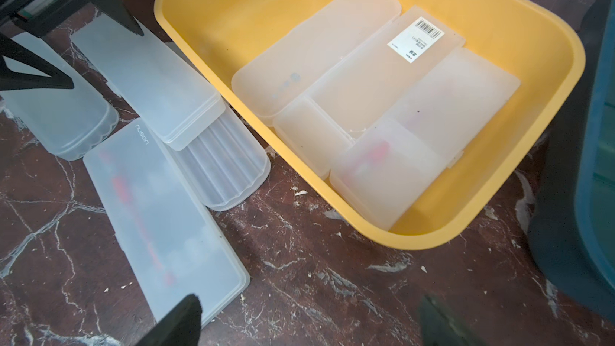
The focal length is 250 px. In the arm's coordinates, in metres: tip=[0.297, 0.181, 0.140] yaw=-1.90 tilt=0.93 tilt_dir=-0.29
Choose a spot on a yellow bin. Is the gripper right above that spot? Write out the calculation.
Yellow bin: pixel (230, 5)
Where the gripper would land: (315, 302)
Gap right in the picture: about -0.108 m
Gap up in the picture: about 0.317 m
Picture right, in the arm's axes = (cos(yaw), sin(yaw)) = (cos(-1.90), sin(-1.90)) = (-0.323, -0.946)
Picture up, in the arm's axes = (-sin(yaw), cos(yaw)) = (0.946, -0.323)
Move = gap right * picture right + gap up * picture up = -0.108 * (-0.323, -0.946) + 0.317 * (0.946, -0.323) = (0.335, 0.000) m
New position = tip + move = (0.297, 0.181) + (0.335, 0.000) = (0.632, 0.181) m
Distance to move = sqrt(0.335^2 + 0.000^2) = 0.335 m
Lined up (within 0.02 m)? 0.335 >= 0.02, so no
